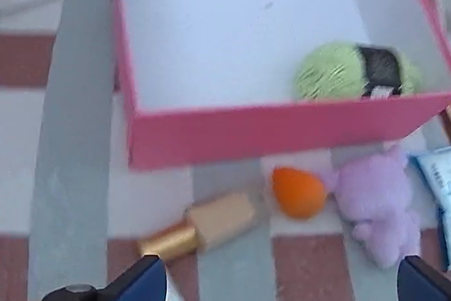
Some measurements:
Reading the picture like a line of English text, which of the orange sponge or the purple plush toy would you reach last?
the purple plush toy
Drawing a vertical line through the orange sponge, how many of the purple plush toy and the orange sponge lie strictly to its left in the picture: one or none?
none
